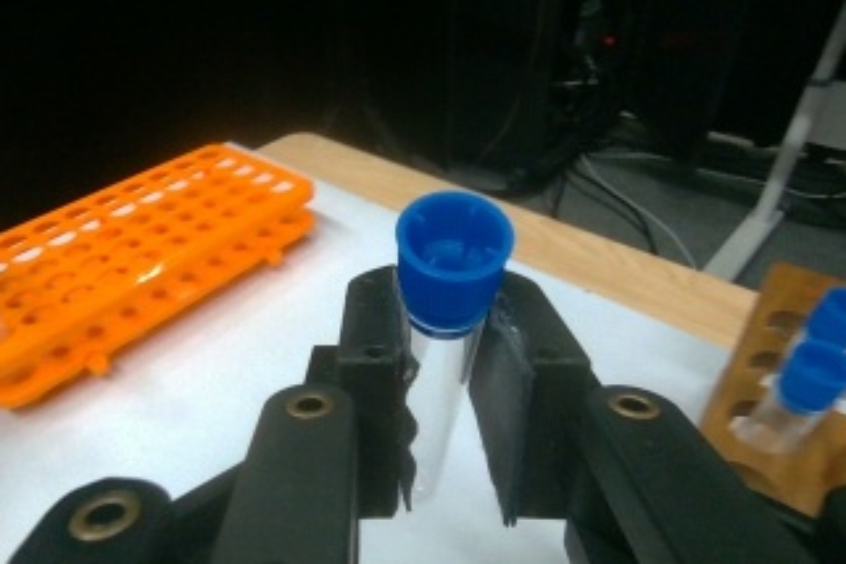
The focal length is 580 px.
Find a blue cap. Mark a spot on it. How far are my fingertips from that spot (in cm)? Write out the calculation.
Where the fingertips would meet: at (426, 320), depth ≈ 11.2 cm
Blue cap: at (454, 227), depth ≈ 7.2 cm
Forward = object depth − fingertip depth = 7.2 − 11.2 = -4.0 cm
Right of the fingertips ≈ 0.0 cm
Down from the fingertips ≈ -1.4 cm
Straight-line distance = √(forward² + right² + down²) = √((-4.0)² + 0.0² + (-1.4)²) = 4.2 cm
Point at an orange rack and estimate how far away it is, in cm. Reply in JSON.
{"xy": [96, 270], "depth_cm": 34.5}
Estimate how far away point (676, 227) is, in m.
1.568
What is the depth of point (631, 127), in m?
1.998
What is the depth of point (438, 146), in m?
1.626
